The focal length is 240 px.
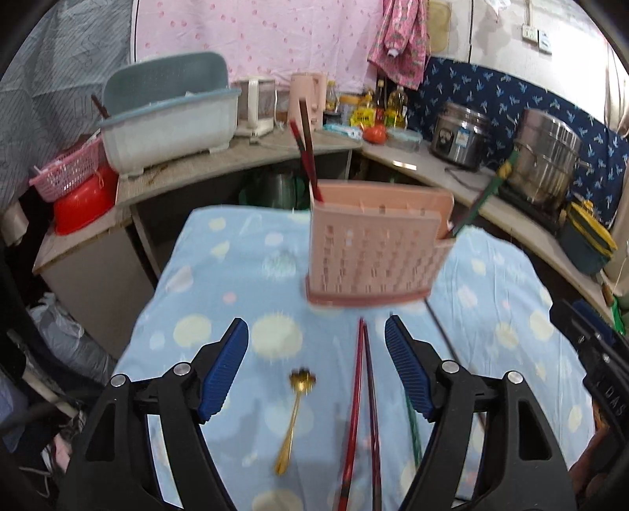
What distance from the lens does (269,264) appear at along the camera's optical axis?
359mm

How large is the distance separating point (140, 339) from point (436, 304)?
412 millimetres

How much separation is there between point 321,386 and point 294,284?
15.1 centimetres

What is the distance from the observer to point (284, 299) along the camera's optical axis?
0.316 m

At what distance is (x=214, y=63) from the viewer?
1.695 feet

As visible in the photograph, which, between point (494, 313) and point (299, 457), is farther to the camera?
point (494, 313)

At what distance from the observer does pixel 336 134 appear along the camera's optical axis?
84.7 centimetres

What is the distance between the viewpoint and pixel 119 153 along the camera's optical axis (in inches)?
15.84

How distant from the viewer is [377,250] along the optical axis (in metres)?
0.256

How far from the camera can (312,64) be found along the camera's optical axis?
83.2cm

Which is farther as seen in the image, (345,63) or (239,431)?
(345,63)

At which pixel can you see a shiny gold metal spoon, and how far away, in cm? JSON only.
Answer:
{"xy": [295, 416], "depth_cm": 20.2}

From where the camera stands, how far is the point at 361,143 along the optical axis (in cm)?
77.4

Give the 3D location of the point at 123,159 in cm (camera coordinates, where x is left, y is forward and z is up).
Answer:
(46.9, 42.0, 23.5)

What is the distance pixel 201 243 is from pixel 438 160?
0.923m

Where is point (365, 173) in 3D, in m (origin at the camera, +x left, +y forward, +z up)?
(-0.213, 0.969, 0.348)

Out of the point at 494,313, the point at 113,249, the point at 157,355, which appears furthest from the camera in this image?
the point at 113,249

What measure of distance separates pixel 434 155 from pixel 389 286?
90.1 cm
